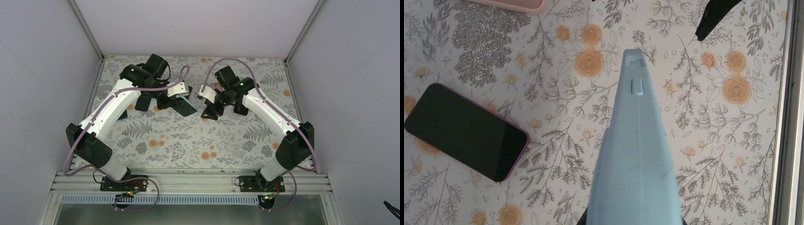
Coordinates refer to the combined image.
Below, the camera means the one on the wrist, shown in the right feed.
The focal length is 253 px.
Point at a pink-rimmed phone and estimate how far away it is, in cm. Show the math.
Location: (466, 132)
Edge pixels: (416, 103), (517, 161)
Size in pixels = sqrt((517 - 416)**2 + (161 - 103)**2) = 116 px
Actual size ~ 14.9 cm
Depth = focal length * actual size / size in pixels = 253 * 14.9 / 116 = 32.5 cm
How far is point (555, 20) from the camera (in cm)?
34.8
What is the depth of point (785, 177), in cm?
32.8
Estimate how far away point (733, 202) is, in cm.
32.3
